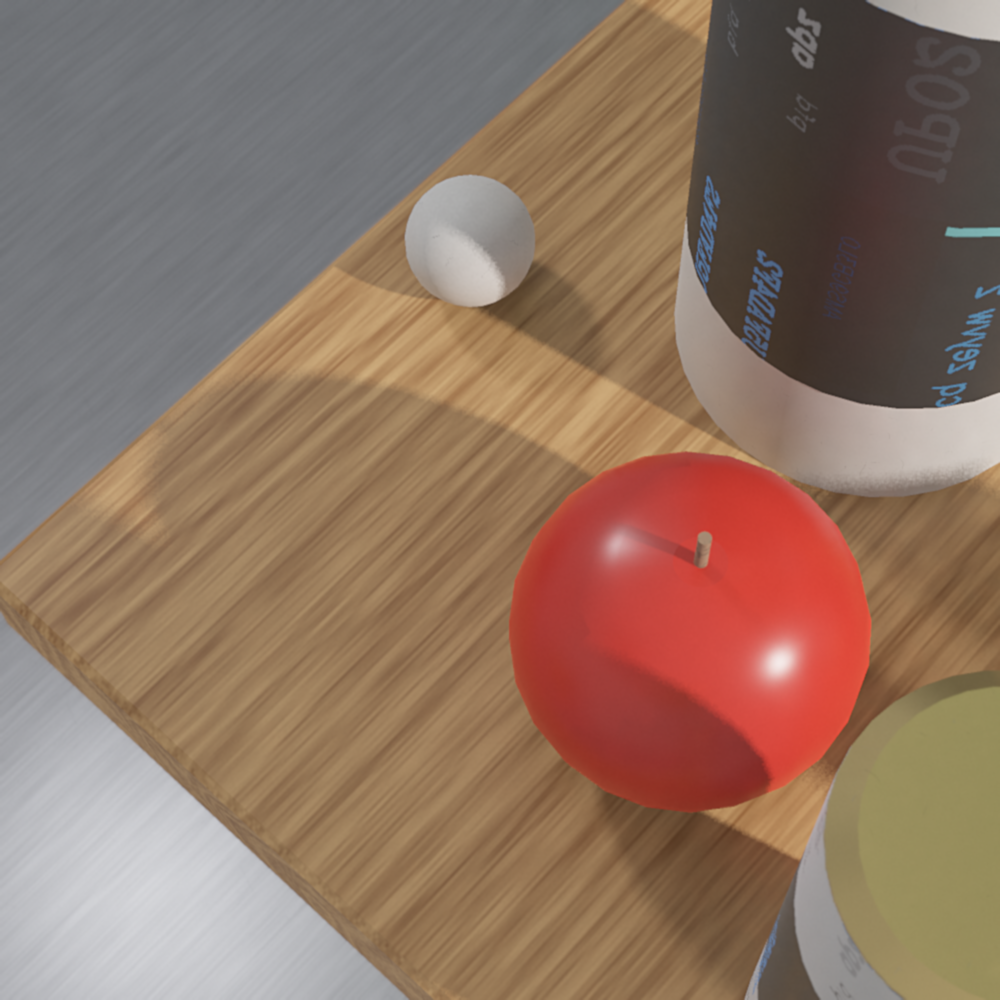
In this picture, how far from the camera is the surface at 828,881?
28.3 cm
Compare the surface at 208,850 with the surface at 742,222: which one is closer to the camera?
the surface at 742,222
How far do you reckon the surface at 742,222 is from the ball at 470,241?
7.9 cm
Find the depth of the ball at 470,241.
45.1 cm
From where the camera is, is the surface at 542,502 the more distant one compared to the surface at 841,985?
yes
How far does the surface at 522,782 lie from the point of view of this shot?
42.5 cm
